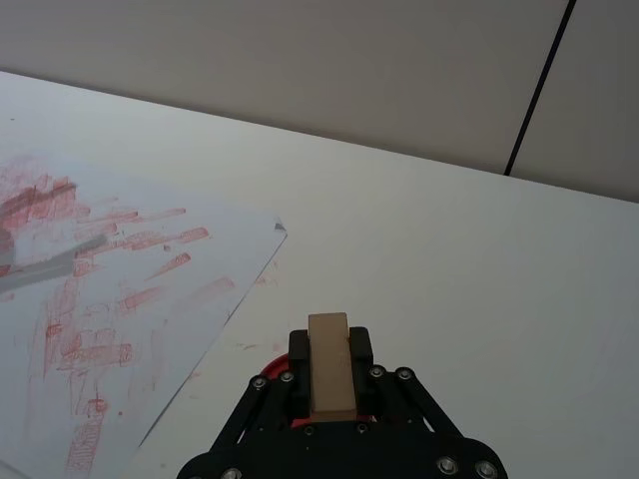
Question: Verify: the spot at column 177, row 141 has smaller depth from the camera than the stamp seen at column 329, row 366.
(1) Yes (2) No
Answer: (2)

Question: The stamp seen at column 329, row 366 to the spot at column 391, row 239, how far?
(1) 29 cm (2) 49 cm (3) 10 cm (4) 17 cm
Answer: (4)

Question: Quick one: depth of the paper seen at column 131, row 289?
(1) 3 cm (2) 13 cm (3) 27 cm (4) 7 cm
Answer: (3)

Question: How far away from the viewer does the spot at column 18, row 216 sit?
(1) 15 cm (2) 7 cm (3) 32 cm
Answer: (3)

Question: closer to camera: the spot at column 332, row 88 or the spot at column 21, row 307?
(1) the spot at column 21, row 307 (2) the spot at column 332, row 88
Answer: (1)

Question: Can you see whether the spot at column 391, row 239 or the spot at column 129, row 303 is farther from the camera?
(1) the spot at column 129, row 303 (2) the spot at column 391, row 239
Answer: (2)

